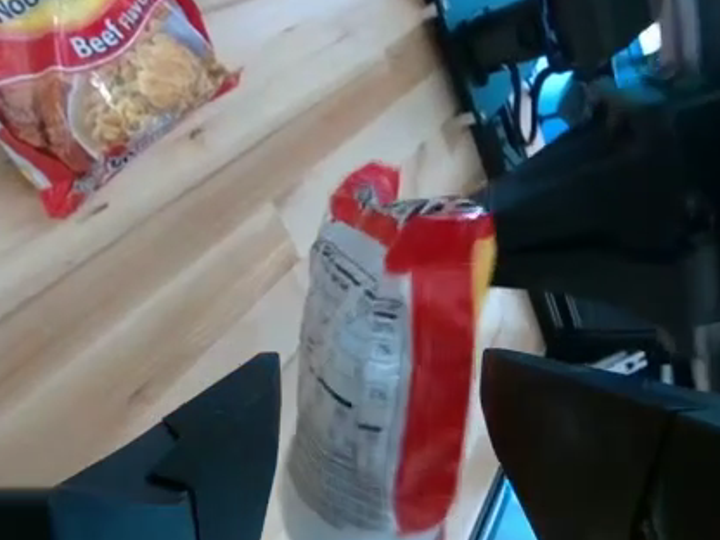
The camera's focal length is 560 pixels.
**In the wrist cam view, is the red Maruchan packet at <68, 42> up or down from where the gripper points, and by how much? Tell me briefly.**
Move 7.0 centimetres up.

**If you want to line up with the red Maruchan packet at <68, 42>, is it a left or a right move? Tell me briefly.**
Should be left.

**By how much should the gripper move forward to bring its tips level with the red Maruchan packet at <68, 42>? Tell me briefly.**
15.6 centimetres forward.

